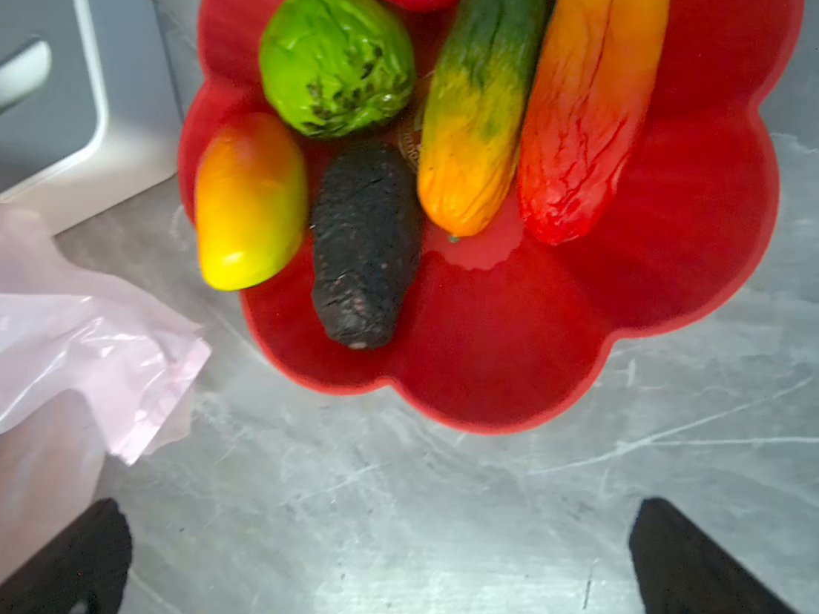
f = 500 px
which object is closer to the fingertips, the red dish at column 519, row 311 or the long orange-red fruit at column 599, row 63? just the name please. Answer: The red dish.
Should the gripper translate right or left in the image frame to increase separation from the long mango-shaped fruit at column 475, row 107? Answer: Left.
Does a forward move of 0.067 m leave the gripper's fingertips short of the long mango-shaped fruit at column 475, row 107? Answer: Yes.
